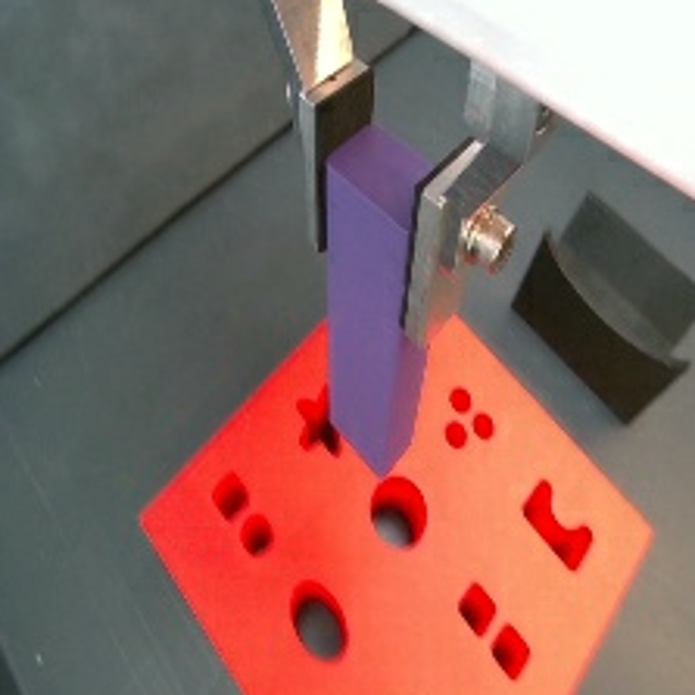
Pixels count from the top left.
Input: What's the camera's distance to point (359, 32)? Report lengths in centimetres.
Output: Its depth is about 50.3 centimetres.
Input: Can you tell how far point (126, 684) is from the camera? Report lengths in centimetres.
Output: About 29.9 centimetres.
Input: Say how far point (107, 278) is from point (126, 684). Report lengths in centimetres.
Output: About 23.9 centimetres.
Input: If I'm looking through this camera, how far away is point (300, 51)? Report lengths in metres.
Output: Depth: 0.129 metres.
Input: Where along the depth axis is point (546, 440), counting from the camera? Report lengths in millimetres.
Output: Looks like 323 millimetres.
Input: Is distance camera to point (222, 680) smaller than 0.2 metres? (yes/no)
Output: no
